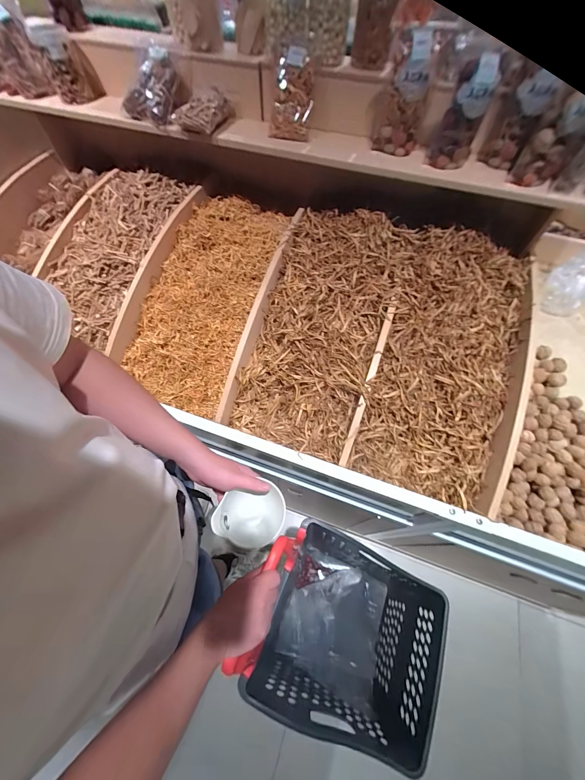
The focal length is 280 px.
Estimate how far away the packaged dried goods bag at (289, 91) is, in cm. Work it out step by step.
Edge pixels: (298, 40), (286, 140)
Real size ≈ 21.1 cm
Apparent size = sqrt((298 - 286)^2 + (140 - 40)^2) = 101 px
Depth = focal length * real size / apparent size = 280 * 21.1 / 101 = 58.5 cm
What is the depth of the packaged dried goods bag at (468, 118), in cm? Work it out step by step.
Edge pixels: (490, 51), (440, 169)
Real size ≈ 24.7 cm
Apparent size = sqrt((490 - 440)^2 + (169 - 51)^2) = 128 px
Depth = focal length * real size / apparent size = 280 * 24.7 / 128 = 54.0 cm
